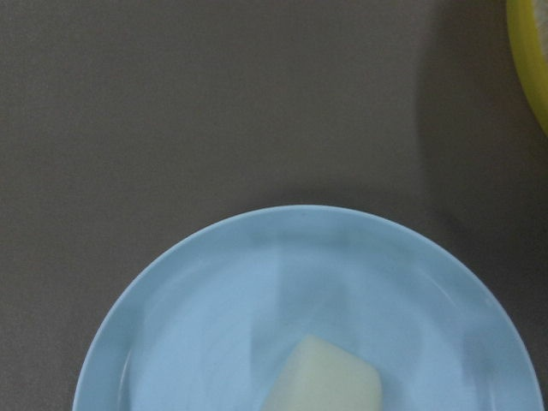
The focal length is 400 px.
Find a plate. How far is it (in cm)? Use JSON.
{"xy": [214, 300], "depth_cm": 17.5}
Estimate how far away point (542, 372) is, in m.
0.172
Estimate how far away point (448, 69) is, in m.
0.180
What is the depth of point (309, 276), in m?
0.174
